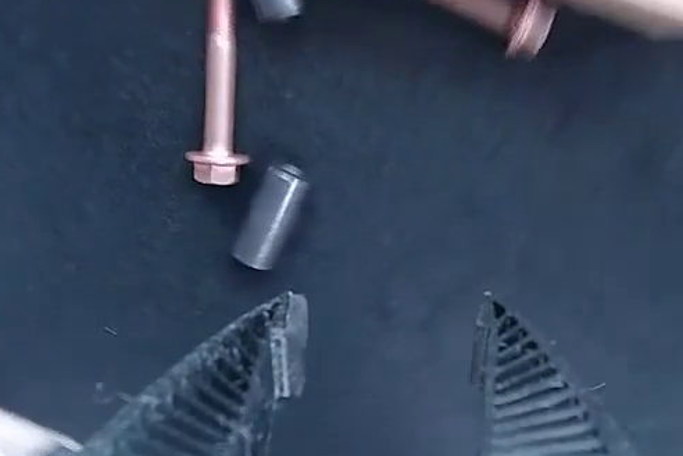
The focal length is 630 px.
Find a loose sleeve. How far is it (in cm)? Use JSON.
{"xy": [270, 216], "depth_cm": 21.8}
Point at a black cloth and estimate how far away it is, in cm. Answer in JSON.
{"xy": [478, 145], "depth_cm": 22.2}
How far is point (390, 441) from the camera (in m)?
0.25
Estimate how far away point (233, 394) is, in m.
0.10
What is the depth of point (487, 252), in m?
0.23
